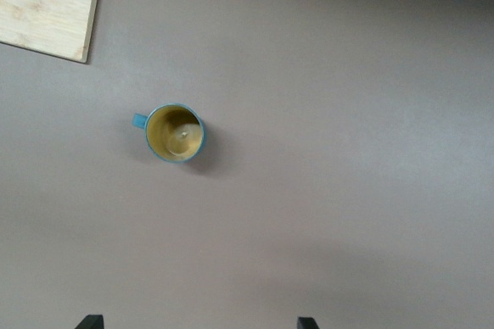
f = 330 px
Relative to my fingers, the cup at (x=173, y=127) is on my left.
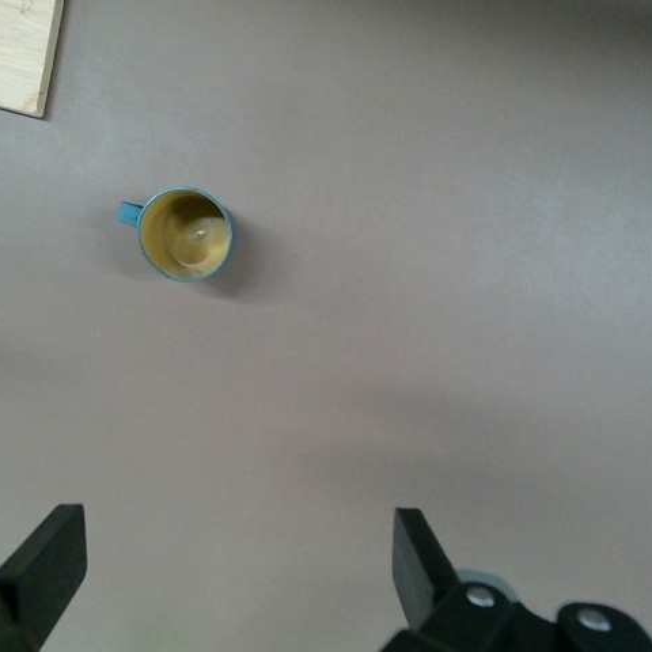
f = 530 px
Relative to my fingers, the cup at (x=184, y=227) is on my left.
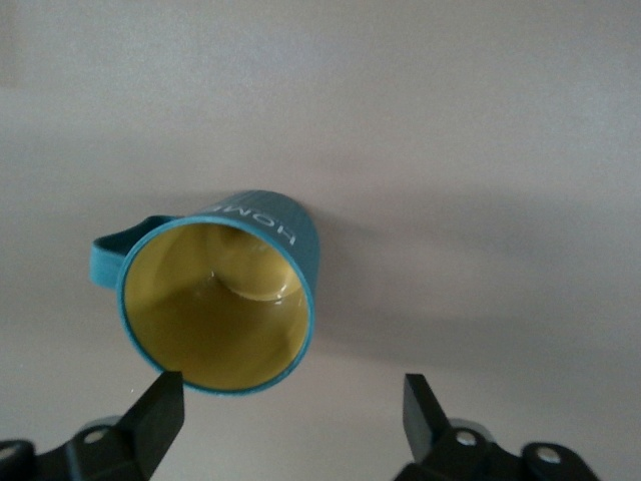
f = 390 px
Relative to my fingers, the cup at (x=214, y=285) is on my left.
